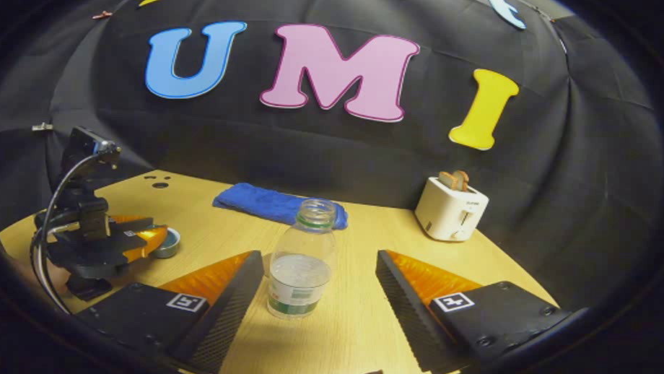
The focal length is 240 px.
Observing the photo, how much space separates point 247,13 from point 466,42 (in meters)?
0.665

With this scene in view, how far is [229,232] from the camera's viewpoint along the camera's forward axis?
1.438ft

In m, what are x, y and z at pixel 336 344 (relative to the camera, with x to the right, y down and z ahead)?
(0.009, 0.227, 0.228)

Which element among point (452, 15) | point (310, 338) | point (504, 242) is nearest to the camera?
point (310, 338)

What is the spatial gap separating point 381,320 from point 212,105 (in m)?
0.696

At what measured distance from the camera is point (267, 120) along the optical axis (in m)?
0.595

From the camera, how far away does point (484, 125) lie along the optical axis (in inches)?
23.85

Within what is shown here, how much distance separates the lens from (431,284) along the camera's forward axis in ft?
0.333

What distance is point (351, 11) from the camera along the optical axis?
0.450 metres

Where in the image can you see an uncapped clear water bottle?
(300, 267)

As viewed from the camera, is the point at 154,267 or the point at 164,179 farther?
the point at 164,179

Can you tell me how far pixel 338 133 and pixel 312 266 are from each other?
482 mm

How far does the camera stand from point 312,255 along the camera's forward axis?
215mm

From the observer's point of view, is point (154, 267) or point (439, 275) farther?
point (154, 267)

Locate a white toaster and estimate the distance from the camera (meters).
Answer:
(451,207), 0.500 meters

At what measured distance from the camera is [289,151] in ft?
2.109

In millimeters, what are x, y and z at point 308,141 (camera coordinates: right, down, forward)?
(-65, -143, 631)

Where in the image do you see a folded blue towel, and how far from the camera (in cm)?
(276, 203), 58.4 cm

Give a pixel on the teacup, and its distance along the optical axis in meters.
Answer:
(170,242), 0.309 meters

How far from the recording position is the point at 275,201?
1.942ft

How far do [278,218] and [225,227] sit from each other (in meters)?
0.130
